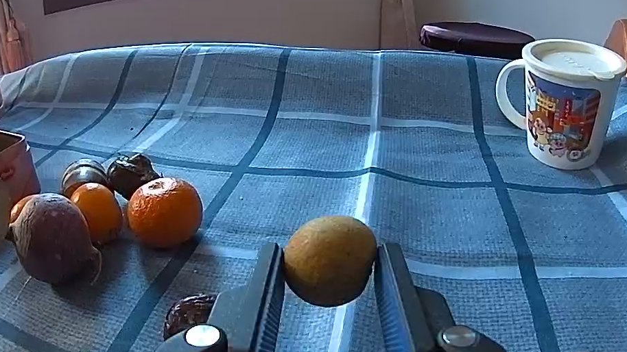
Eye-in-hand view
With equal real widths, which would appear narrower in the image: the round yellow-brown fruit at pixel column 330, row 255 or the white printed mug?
The white printed mug.

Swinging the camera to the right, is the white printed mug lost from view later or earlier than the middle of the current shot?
Later.

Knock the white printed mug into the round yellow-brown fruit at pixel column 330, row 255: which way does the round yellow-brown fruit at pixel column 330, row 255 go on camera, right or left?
Left.

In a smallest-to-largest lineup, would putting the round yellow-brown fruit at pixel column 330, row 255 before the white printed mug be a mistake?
No.

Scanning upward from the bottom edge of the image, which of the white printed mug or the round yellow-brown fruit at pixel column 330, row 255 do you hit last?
The white printed mug.

